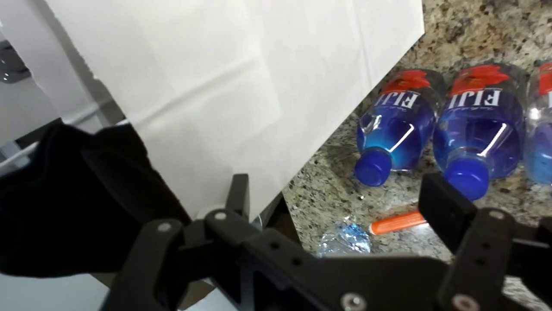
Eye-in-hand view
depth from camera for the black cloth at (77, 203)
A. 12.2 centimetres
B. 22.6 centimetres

A

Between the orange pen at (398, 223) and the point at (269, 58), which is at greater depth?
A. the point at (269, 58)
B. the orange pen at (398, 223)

B

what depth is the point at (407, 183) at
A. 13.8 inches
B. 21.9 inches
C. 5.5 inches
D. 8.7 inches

A

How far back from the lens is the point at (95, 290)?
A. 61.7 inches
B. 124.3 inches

B

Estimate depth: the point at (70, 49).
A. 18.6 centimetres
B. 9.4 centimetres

A

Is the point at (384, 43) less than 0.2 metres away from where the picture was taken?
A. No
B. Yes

A

